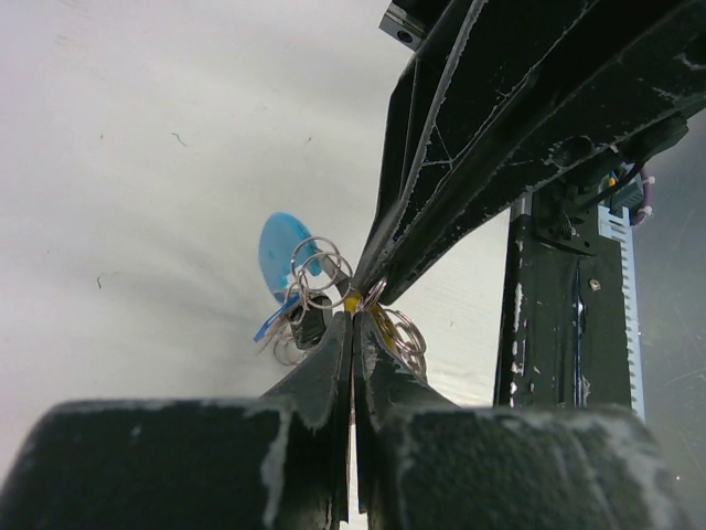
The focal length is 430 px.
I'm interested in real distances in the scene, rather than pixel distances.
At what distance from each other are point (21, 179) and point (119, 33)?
166 mm

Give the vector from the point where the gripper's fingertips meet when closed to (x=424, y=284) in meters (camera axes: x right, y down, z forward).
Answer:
(0.057, -0.002, 0.214)

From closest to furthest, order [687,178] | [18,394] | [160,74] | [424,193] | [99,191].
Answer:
[424,193] → [18,394] → [99,191] → [160,74] → [687,178]

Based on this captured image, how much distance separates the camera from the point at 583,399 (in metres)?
0.353

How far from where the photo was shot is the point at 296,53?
1.406 ft

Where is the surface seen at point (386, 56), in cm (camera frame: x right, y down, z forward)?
(2.9, -22.3, 46.2)

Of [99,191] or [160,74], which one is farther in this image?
[160,74]

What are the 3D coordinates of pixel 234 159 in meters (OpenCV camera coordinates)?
(-0.106, -0.088, 0.362)

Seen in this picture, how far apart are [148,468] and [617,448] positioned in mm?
35

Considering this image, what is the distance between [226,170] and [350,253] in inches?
4.86

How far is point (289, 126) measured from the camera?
0.391 metres

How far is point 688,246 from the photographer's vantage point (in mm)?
461

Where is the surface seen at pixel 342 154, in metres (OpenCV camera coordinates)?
(-0.016, -0.100, 0.394)

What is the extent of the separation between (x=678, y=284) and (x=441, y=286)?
0.266 m

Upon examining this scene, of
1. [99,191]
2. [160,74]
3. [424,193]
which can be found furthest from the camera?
[160,74]

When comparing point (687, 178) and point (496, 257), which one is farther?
point (687, 178)

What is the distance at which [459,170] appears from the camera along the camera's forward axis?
0.115 meters

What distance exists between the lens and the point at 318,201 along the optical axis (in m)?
0.368

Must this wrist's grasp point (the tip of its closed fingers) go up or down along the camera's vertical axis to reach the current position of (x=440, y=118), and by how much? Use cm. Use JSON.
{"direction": "up", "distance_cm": 5.5}

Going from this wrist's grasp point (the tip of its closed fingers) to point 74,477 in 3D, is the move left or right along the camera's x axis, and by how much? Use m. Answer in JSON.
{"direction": "left", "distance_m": 0.018}

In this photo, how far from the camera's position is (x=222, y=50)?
1.332 feet

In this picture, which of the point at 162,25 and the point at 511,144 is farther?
the point at 162,25

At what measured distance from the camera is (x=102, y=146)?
13.23 inches

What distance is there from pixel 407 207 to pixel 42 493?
0.106m

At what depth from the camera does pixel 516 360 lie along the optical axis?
1.164 feet

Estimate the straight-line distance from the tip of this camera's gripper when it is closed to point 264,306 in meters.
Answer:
0.183
